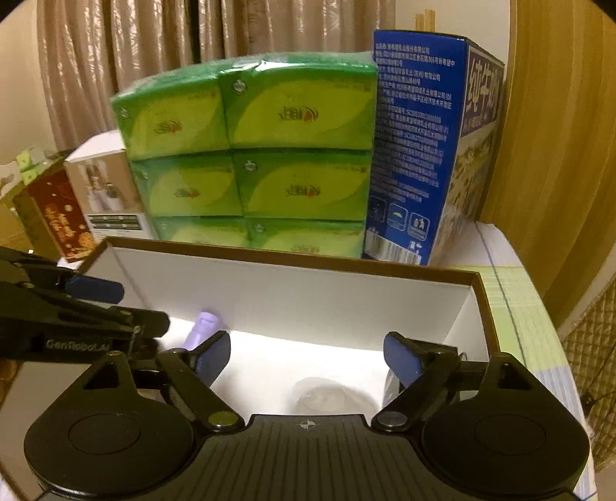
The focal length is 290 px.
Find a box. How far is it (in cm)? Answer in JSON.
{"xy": [279, 183], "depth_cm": 27.5}
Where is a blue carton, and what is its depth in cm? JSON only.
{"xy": [439, 84], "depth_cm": 18.5}
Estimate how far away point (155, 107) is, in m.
0.218
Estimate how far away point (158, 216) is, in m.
0.319
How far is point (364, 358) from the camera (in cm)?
26.5
